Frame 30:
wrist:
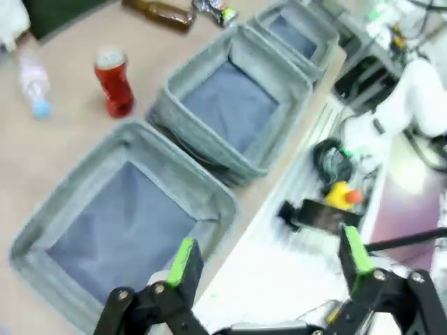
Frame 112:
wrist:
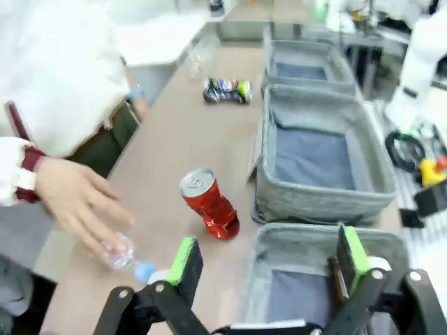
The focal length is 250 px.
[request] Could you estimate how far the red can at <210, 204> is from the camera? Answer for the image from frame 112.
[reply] 333 mm.
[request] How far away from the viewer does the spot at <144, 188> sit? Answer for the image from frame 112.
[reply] 487 mm.
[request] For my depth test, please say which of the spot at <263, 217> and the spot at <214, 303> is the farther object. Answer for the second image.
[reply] The spot at <263, 217>.
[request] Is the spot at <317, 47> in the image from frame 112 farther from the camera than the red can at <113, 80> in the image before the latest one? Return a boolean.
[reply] True
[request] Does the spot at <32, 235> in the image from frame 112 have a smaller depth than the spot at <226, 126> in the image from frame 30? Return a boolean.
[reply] False
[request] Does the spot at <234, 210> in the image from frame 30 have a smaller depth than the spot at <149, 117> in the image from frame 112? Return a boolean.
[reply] True
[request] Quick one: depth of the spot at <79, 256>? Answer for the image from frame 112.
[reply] 394 mm.
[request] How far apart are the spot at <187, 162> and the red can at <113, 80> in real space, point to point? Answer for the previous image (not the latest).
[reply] 170 mm.
